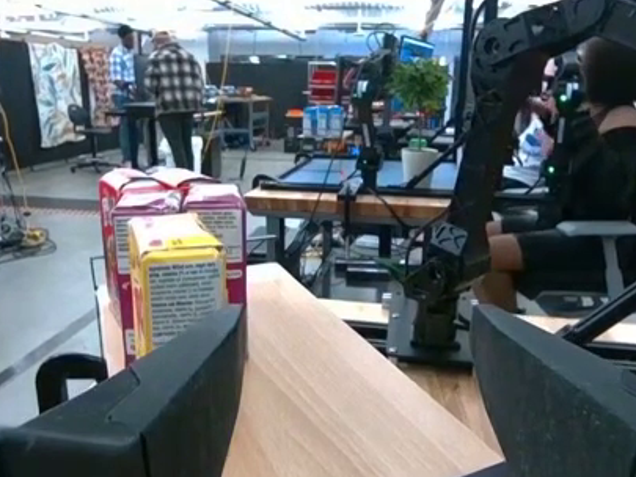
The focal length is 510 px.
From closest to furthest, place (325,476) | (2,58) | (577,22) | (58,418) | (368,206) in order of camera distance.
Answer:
(58,418) < (325,476) < (577,22) < (368,206) < (2,58)

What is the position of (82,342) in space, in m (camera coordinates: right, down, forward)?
(-1.134, 0.503, 2.434)

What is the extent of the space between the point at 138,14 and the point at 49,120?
134.9 cm

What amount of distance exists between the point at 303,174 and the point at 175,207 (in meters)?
1.69

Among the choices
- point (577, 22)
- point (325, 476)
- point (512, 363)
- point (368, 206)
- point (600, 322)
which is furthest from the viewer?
point (368, 206)

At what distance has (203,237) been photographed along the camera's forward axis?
25.9cm

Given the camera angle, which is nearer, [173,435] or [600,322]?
[173,435]

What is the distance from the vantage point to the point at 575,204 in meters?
1.82

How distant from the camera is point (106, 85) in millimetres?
4953

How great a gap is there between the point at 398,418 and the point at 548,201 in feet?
5.90

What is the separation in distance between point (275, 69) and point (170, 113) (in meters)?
1.20

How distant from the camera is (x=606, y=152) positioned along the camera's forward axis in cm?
173.4

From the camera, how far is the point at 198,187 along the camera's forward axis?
0.38 m

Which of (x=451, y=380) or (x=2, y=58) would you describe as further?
(x=2, y=58)

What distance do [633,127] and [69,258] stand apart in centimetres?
341.2

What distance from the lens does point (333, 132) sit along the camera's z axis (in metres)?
2.30

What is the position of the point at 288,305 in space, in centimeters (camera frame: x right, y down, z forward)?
(-2.8, 6.3, 48.1)

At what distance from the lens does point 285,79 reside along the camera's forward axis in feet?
16.55

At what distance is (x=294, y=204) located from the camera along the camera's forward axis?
5.614 feet

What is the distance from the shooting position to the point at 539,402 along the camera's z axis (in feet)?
0.26

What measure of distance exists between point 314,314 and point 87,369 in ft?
0.95

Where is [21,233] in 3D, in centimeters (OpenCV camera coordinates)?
(-209.8, -3.8, 357.2)

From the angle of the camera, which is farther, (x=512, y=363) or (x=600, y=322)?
(x=600, y=322)
